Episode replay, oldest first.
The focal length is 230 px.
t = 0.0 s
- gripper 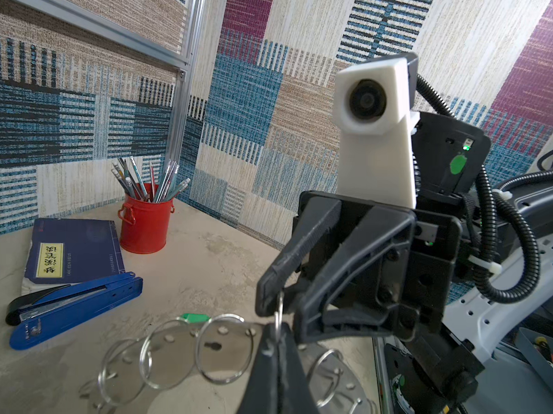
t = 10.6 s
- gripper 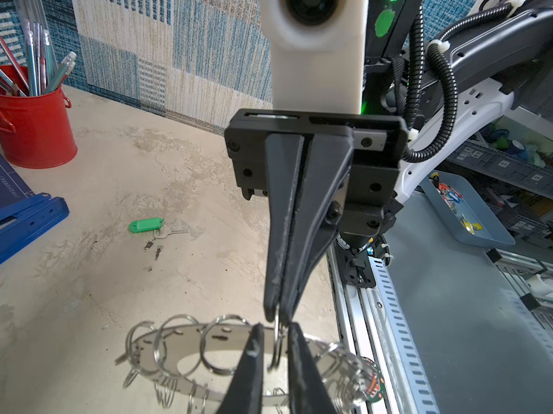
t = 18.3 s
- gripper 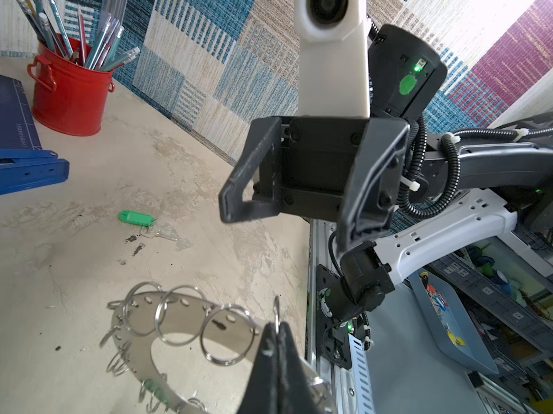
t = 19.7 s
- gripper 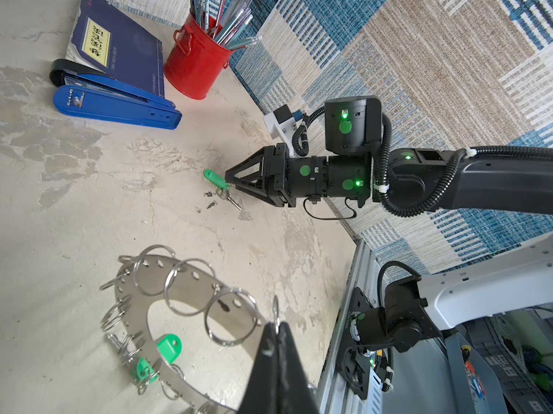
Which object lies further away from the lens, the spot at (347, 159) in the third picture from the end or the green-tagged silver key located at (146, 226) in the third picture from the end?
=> The green-tagged silver key located at (146, 226) in the third picture from the end
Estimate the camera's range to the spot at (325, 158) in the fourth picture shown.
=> 33 cm
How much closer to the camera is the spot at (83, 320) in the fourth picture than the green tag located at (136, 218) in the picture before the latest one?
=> 15 cm
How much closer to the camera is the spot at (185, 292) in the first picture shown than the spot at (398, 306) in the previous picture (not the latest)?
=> 21 cm
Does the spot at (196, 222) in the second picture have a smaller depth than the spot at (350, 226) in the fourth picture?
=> Yes
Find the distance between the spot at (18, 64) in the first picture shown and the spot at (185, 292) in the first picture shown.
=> 46 cm
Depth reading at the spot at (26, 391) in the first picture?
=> 26 cm
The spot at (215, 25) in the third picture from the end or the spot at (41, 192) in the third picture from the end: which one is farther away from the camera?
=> The spot at (215, 25) in the third picture from the end
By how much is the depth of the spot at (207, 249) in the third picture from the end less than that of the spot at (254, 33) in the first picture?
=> 24 cm
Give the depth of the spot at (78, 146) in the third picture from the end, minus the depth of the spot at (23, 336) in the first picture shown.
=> 15 cm
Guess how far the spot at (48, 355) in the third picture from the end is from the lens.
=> 24 cm
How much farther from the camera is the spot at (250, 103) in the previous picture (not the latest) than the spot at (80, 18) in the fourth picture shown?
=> 29 cm
